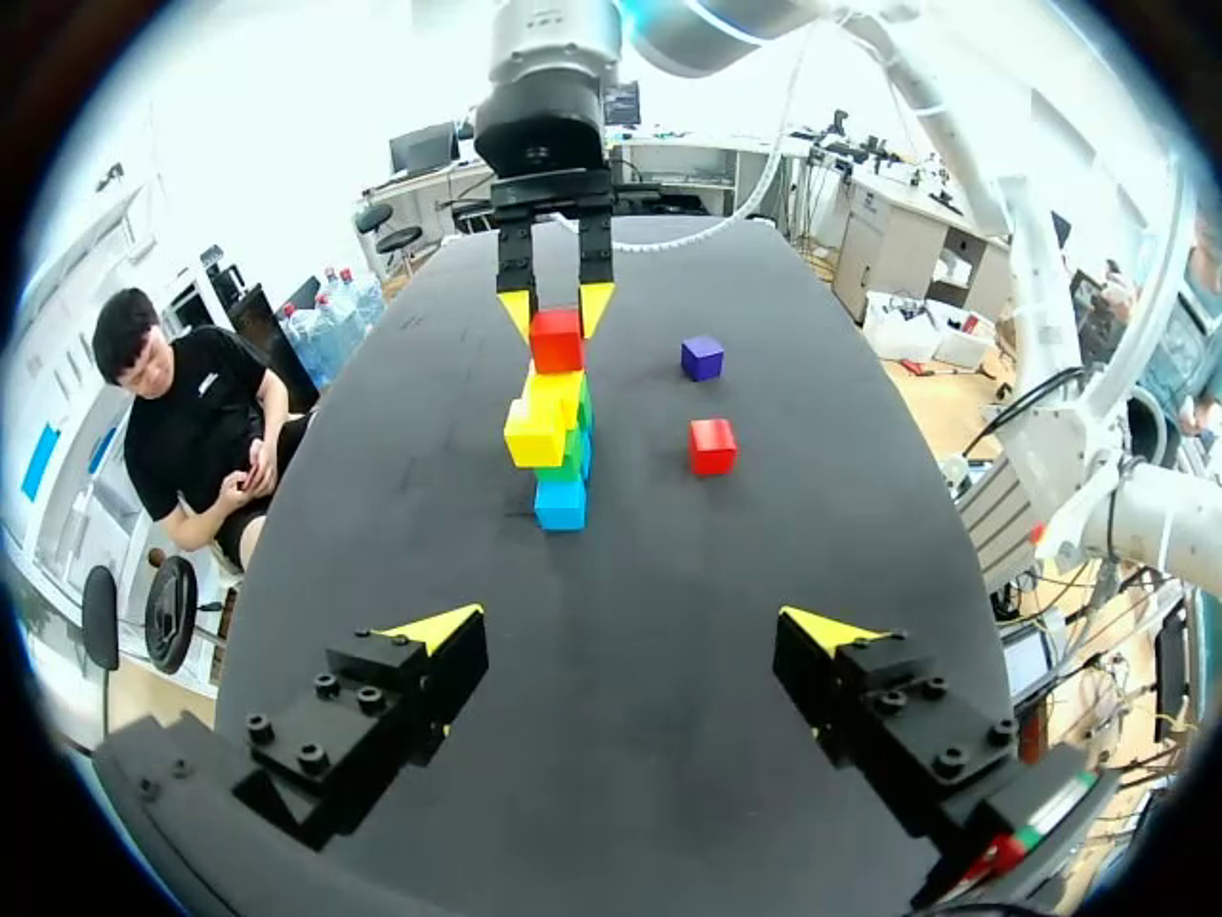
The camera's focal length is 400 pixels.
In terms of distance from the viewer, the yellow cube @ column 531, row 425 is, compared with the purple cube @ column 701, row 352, closer.
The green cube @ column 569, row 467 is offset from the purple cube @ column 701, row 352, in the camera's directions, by 106 millimetres left, 107 millimetres down and 97 millimetres back.
